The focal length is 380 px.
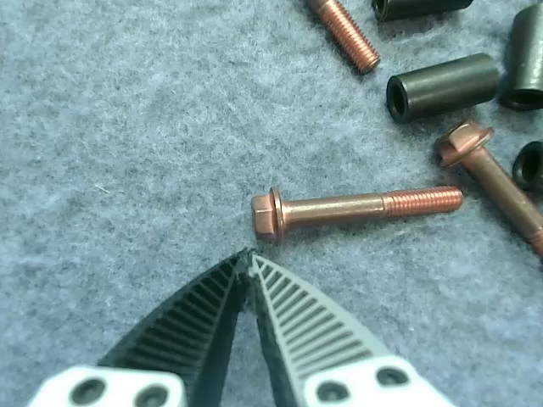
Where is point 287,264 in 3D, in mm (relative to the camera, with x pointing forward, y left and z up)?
(140, -6, -23)

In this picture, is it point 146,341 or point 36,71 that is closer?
point 146,341

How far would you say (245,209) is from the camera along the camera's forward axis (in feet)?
0.466

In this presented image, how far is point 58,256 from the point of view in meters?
0.140

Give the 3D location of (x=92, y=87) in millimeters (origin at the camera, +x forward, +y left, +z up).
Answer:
(147, 69, 44)

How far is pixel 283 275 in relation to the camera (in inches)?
4.55

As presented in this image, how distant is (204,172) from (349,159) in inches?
2.17

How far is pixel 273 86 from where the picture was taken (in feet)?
0.482

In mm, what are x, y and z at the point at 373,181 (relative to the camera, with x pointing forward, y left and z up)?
(143, -38, 8)

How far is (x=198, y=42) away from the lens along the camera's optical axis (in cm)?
14.9

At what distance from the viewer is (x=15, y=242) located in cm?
14.1

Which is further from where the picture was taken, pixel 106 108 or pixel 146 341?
pixel 106 108

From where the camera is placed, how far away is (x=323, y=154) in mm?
144

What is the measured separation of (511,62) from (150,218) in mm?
145

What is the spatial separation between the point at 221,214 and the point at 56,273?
0.064m

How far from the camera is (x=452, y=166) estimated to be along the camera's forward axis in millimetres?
143

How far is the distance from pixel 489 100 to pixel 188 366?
0.432 ft

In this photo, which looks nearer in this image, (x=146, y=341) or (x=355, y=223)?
(x=146, y=341)

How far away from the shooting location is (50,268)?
0.140 meters

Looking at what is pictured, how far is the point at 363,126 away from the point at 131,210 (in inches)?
3.65
